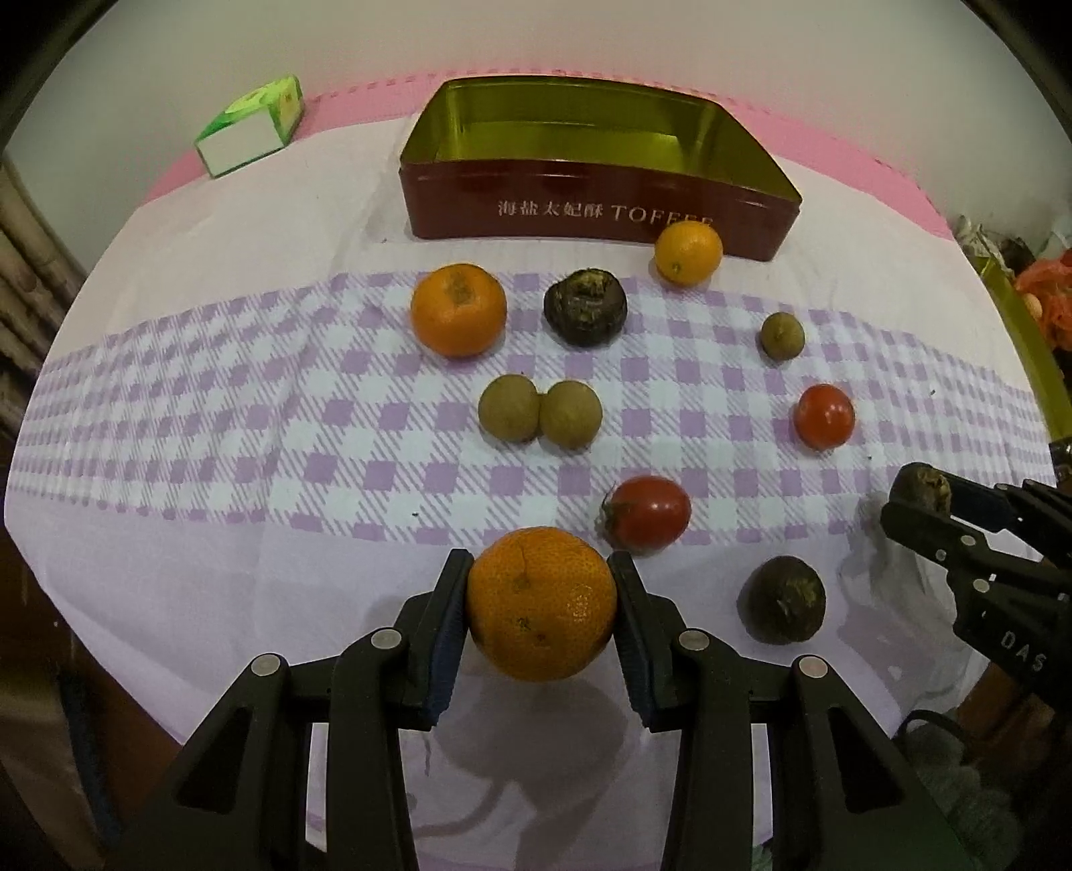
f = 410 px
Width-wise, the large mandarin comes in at four centimetres.
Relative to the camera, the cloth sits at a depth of sixteen centimetres.
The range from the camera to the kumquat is eighteen centimetres.
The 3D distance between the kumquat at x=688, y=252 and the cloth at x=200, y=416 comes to twenty-seven centimetres.
